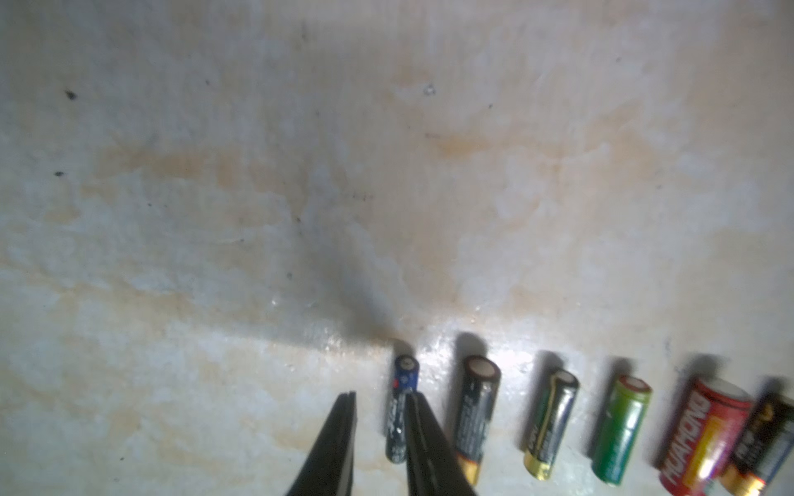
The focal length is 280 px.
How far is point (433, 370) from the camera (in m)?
0.112
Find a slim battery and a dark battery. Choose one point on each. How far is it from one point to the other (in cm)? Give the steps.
Slim battery: pixel (555, 407), depth ~ 10.4 cm
Dark battery: pixel (481, 370), depth ~ 10.0 cm
Difference across the image ~ 3.2 cm
Depth difference = 10.4 - 10.0 = 0.4 cm
Total distance = sqrt(difference across the image**2 + depth difference**2) = sqrt(3.2**2 + 0.4**2) = 3.2 cm
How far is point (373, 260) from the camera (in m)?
0.101
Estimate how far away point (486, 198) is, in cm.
9.5
